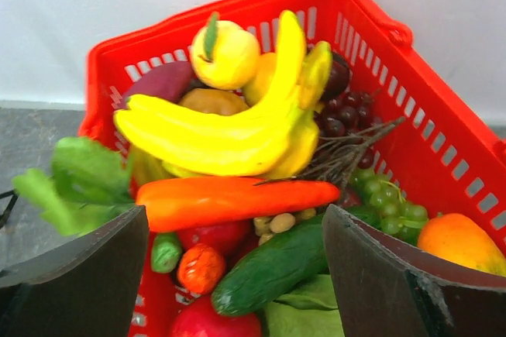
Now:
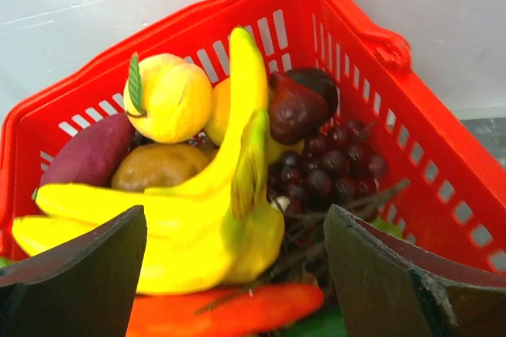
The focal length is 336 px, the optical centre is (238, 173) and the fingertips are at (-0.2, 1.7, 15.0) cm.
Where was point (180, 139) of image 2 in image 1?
[232, 85]
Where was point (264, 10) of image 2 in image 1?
[303, 5]
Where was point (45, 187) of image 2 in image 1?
[135, 95]
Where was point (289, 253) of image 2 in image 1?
[315, 166]
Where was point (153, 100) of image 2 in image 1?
[221, 50]
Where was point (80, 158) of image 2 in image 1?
[158, 84]
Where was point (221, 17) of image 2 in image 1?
[270, 4]
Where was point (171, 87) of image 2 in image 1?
[236, 42]
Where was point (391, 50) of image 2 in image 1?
[400, 33]
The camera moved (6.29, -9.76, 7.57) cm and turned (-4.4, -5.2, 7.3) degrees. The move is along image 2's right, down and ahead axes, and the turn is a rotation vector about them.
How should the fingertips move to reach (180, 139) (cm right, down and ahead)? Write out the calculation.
Same point in image 1: (232, 85)
Lens distortion: small
Corrected for the turn = (232, 85) rotated by (4.4, 5.2, -7.3) degrees = (250, 56)
Disparity in y = 56 - 139 = -83 px
Pixels from centre = 56 - 173 = -117 px
Depth = (focal length * move down - pixels from centre * move ahead) / disparity = (336 * (-9.76) - (-117) * 7.57) / (-83) = (-3279.36 - (-885.69)) / (-83) = -2393.67 / (-83) = 28.8 cm
Right of the camera = (x - centre x) * depth / focal length = (180 - 238) * 28.8 / 336 = -5.0 cm
Down from the camera = (y - centre y) * depth / focal length = (139 - 173) * 28.8 / 336 = -2.9 cm
From the fingertips = (right, down, depth) - fingertips = (-5.0, -2.9, 28.8) - (-0.2, 1.7, 15.0) = (-4.8, -4.6, 13.8) cm
Is that point where the fingertips would close? no
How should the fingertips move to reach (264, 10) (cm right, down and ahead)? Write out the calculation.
Same point in image 1: (303, 5)
Lens distortion: small
Corrected for the turn = (303, 5) rotated by (4.4, 5.2, -7.3) degrees = (314, -42)
Disparity in y = -42 - 10 = -52 px
Pixels from centre = -42 - 173 = -215 px
Depth = (focal length * move down - pixels from centre * move ahead) / disparity = (336 * (-9.76) - (-215) * 7.57) / (-52) = (-3279.36 - (-1627.55)) / (-52) = -1651.81 / (-52) = 31.8 cm
Right of the camera = (x - centre x) * depth / focal length = (264 - 238) * 31.8 / 336 = 2.5 cm
Down from the camera = (y - centre y) * depth / focal length = (10 - 173) * 31.8 / 336 = -15.4 cm
From the fingertips = (right, down, depth) - fingertips = (2.5, -15.4, 31.8) - (-0.2, 1.7, 15.0) = (2.7, -17.1, 16.8) cm
Is that point where the fingertips would close? no
